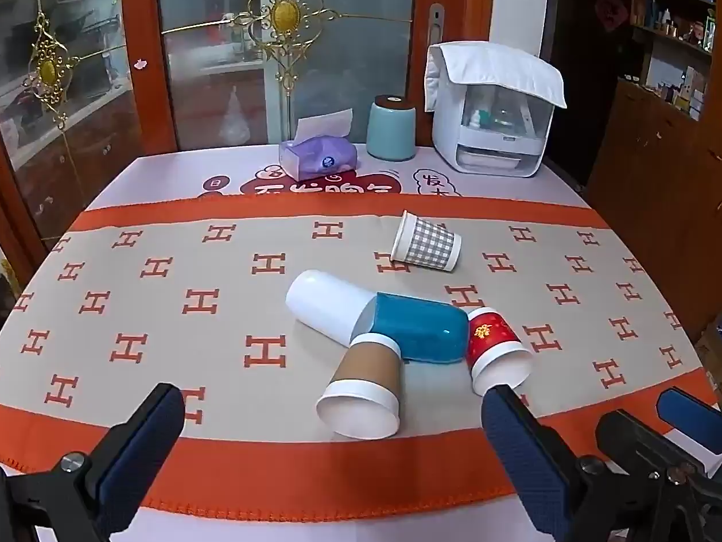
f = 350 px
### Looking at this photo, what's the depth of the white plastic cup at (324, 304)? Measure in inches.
14.6 in

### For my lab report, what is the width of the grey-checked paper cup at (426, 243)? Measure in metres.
0.062 m

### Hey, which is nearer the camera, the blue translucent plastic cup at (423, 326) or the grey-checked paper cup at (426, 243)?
the blue translucent plastic cup

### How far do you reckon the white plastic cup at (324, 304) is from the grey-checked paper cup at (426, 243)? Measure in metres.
0.169 m

